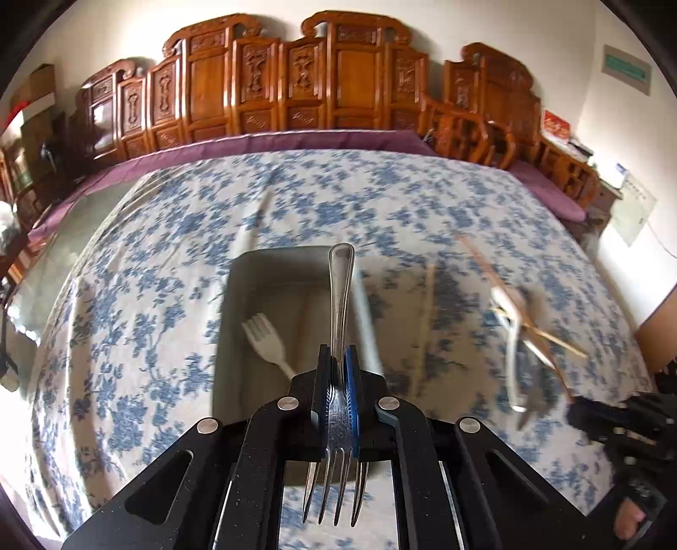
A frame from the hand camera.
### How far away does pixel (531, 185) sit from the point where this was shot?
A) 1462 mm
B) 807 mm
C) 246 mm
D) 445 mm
B

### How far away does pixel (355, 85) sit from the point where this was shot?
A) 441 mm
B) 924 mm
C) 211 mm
B

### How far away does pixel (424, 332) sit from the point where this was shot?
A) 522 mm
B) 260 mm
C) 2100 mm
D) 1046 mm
B

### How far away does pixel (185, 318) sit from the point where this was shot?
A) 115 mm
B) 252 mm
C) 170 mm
B

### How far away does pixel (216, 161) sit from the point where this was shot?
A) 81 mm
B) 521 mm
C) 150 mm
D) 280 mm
B

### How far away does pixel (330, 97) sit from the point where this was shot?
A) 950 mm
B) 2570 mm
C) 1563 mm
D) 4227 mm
A

